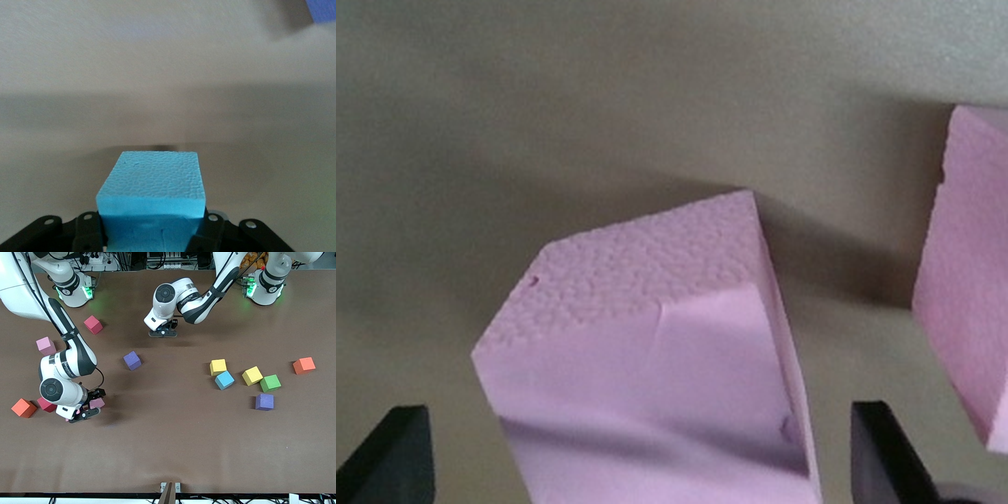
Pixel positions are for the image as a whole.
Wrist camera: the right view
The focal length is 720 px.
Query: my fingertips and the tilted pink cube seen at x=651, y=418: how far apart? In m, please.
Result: 0.028 m
